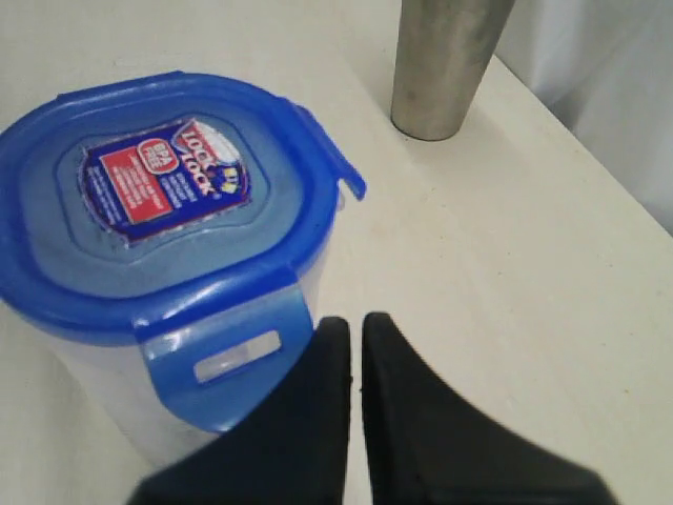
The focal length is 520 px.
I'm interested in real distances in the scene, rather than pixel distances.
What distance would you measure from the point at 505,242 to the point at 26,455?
0.30 meters

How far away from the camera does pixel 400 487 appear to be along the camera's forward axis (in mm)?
57

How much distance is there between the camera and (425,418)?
0.07 metres

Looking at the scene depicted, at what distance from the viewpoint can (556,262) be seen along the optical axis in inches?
13.79

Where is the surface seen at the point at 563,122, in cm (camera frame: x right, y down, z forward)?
(20.7, -10.2, 47.7)

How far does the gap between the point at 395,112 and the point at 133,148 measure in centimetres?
31.5

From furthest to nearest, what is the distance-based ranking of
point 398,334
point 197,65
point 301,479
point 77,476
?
point 197,65 > point 77,476 > point 398,334 > point 301,479

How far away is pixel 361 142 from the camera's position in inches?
16.33

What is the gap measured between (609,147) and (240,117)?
14.75 inches

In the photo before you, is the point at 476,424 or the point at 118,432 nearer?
the point at 476,424

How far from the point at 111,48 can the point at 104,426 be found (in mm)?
347

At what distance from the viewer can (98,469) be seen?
0.24m

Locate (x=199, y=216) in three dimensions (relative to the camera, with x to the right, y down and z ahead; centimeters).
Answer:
(-3.1, -0.4, 11.9)

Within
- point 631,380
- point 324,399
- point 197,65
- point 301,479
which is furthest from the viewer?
point 197,65

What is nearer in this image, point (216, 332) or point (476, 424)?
point (476, 424)

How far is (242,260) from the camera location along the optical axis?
0.11m

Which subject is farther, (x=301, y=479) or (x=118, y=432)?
(x=118, y=432)

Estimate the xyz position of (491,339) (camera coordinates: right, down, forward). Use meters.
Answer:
(0.091, 0.062, 0.306)

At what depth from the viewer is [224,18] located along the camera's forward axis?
0.53 meters

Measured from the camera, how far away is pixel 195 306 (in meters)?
0.10

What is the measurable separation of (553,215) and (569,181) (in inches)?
1.77

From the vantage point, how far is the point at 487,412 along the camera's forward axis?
275 millimetres
